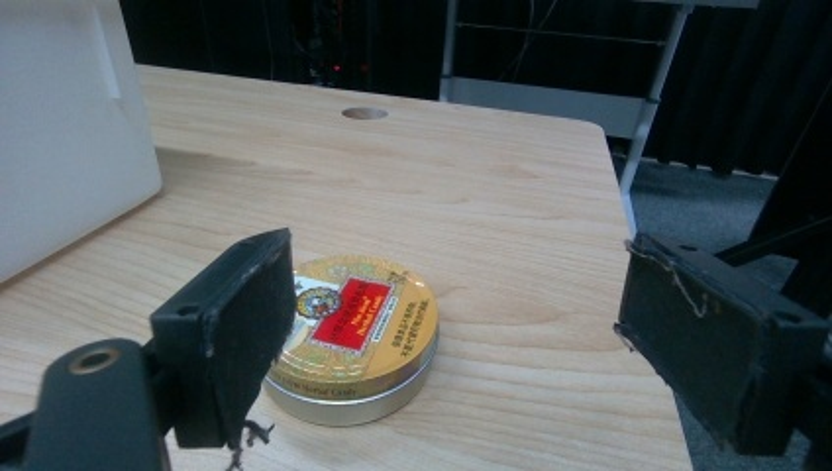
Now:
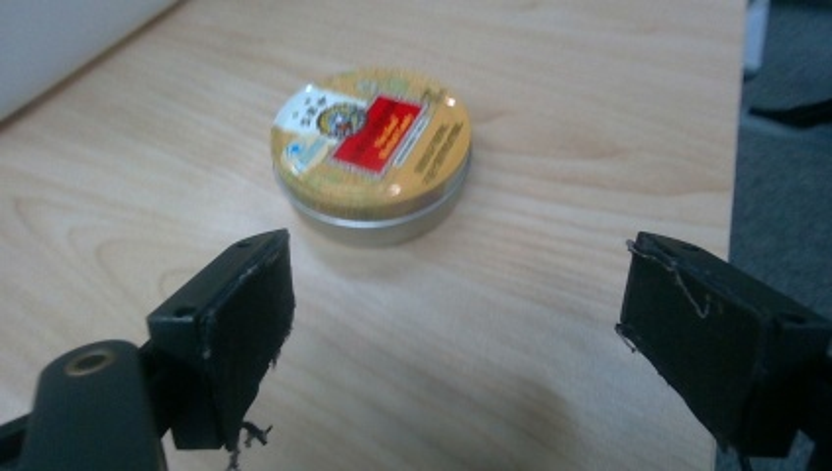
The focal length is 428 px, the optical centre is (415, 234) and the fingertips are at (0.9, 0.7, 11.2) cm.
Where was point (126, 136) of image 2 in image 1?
[80, 329]
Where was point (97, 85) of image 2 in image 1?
[52, 280]
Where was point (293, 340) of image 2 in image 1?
out of view
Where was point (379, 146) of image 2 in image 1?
[356, 324]
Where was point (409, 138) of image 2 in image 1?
[382, 315]
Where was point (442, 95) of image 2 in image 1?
[406, 275]
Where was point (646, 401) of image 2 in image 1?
out of view
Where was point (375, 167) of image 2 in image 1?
[354, 344]
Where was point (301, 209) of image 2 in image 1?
[282, 391]
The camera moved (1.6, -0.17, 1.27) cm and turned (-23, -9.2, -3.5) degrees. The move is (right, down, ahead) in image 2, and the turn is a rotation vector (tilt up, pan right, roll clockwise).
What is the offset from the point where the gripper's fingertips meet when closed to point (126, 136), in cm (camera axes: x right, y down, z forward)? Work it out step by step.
In image 1: (80, 329)
Lens distortion: small
With the camera's turn undone = (80, 329) rotated by (23, 9.2, 3.5) degrees = (179, 137)
Disparity in x = 179 − 126 = 53 px
Pixels from centre = 179 − 415 = -236 px
Depth = (focal length × move right − pixels from centre × move ahead) ÷ disparity = (428 × 1.6 − (-236) × 1.27) ÷ 53 = (684.8 − (-299.72)) ÷ 53 = 984.52 ÷ 53 = 18.6 cm
Right of the camera = (x − centre x) × depth ÷ focal length = (126 − 415) × 18.6 ÷ 428 = -12.6 cm
Down from the camera = (y − centre y) × depth ÷ focal length = (136 − 234) × 18.6 ÷ 428 = -4.3 cm
Offset = (right, down, depth) − fingertips = (-12.6, -4.3, 18.6) − (0.9, 0.7, 11.2) = (-13.5, -5.0, 7.4) cm
Between the fingers? no
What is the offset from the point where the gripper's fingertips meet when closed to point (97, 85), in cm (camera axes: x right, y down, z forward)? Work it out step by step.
In image 1: (52, 280)
Lens distortion: small
With the camera's turn undone = (52, 280) rotated by (23, 9.2, 3.5) degrees = (147, 89)
Disparity in x = 147 − 97 = 50 px
Pixels from centre = 147 − 415 = -268 px
Depth = (focal length × move right − pixels from centre × move ahead) ÷ disparity = (428 × 1.6 − (-268) × 1.27) ÷ 50 = (684.8 − (-340.36)) ÷ 50 = 1025.16 ÷ 50 = 20.5 cm
Right of the camera ≈ -15.4 cm
Down from the camera ≈ -7.2 cm
Offset = (right, down, depth) − fingertips = (-15.4, -7.2, 20.5) − (0.9, 0.7, 11.2) = (-16.3, -7.9, 9.3) cm
Between the fingers? no
